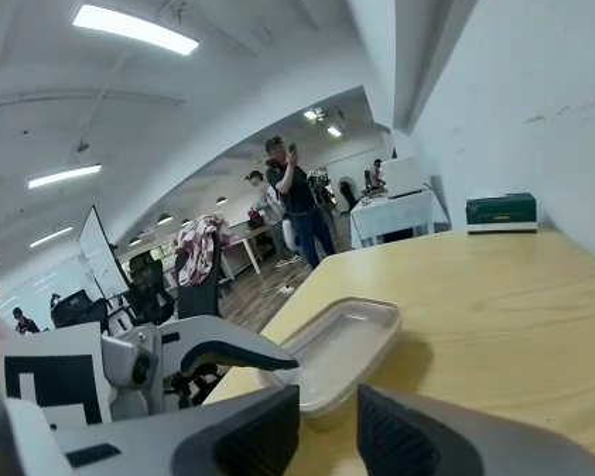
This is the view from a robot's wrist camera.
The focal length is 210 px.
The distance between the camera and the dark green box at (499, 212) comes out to 350mm.
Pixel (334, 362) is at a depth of 198mm.
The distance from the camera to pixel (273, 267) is 4199mm.
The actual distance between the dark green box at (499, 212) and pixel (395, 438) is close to 516mm.
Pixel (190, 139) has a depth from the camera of 3636mm.
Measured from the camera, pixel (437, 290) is 277mm away.
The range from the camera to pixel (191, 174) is 3838mm.
